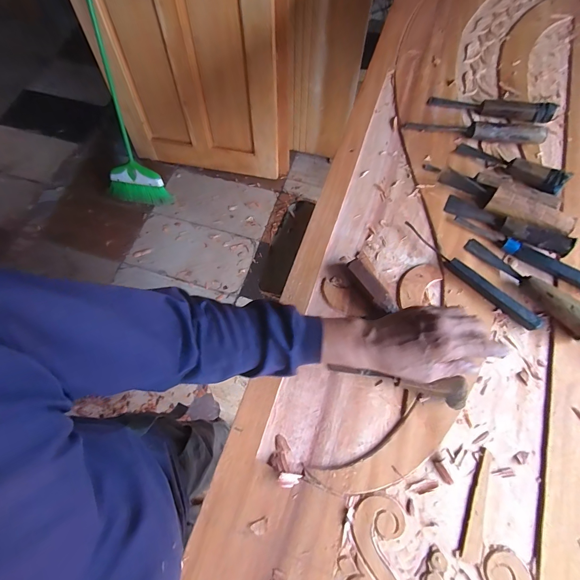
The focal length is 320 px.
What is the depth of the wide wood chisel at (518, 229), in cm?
52.8
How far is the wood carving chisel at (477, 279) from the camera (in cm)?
51.0
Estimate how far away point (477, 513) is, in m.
0.407
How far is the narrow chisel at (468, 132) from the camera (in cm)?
60.2
